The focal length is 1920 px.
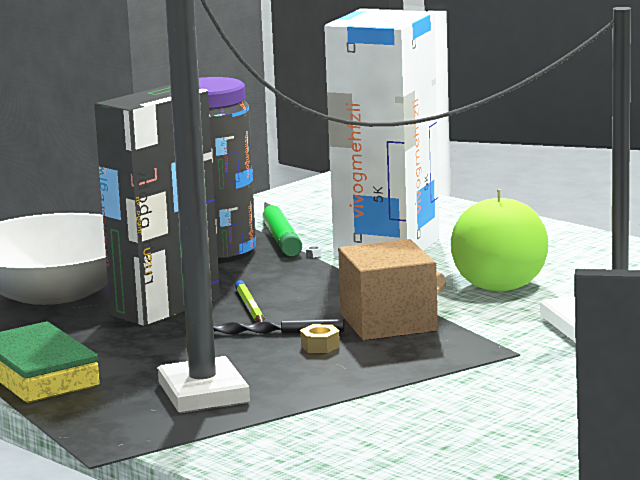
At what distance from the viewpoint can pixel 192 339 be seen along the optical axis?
135.7cm

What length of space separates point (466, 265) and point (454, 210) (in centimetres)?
25.6

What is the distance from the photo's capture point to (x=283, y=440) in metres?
1.30

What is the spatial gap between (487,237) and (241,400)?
286 mm

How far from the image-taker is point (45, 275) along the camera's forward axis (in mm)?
1534

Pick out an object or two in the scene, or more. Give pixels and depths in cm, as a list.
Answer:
- marker [282, 230]: 169.4 cm

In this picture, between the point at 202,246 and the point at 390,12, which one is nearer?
the point at 202,246

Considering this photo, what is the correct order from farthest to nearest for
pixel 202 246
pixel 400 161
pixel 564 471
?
pixel 400 161
pixel 202 246
pixel 564 471

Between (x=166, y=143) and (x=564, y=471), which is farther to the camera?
(x=166, y=143)

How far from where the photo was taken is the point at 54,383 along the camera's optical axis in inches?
54.32

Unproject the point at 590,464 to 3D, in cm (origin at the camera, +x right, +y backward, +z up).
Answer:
(14.6, -103.8, -12.1)

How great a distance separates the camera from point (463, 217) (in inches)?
61.42

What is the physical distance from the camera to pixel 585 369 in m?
1.00

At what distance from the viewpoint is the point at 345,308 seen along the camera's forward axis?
4.960 ft

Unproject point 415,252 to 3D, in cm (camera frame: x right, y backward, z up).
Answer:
(7.4, -149.1, -1.0)

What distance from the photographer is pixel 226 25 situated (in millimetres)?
3104

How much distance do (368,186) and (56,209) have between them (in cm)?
163.4

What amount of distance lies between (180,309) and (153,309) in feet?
0.10
